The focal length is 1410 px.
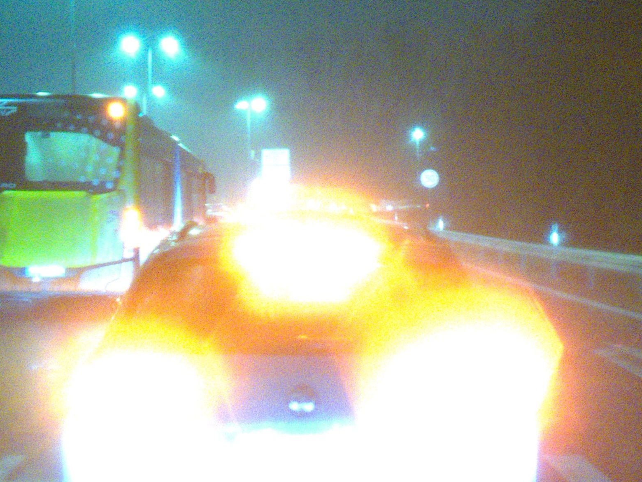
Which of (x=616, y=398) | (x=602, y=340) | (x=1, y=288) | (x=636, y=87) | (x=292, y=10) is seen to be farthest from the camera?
(x=636, y=87)

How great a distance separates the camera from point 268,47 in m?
4.60

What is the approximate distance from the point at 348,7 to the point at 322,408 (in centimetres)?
134

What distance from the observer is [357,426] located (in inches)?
184

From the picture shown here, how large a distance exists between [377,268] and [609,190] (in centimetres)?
4363

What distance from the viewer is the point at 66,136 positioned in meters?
18.7

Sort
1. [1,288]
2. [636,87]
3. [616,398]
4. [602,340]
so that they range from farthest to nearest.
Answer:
1. [636,87]
2. [1,288]
3. [602,340]
4. [616,398]

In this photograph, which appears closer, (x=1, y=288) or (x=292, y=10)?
(x=292, y=10)

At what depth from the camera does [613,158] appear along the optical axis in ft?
154

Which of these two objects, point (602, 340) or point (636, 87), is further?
point (636, 87)

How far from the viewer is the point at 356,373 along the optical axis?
471cm

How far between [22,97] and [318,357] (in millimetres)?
14599

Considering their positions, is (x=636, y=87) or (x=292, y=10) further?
(x=636, y=87)

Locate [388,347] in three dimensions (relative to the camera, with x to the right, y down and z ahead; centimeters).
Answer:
(22, 35, 472)

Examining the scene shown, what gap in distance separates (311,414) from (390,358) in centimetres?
33

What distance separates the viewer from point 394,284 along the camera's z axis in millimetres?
4945

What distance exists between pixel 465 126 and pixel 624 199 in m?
32.1

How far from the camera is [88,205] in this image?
18.7 meters

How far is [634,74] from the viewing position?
120ft

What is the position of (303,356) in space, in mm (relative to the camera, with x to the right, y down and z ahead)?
(-59, 380, 4689)

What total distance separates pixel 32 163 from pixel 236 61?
14.2 meters

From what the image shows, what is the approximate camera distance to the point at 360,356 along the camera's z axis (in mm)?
4695

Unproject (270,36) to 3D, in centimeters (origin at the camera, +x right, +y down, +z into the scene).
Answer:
(-16, -66, 460)
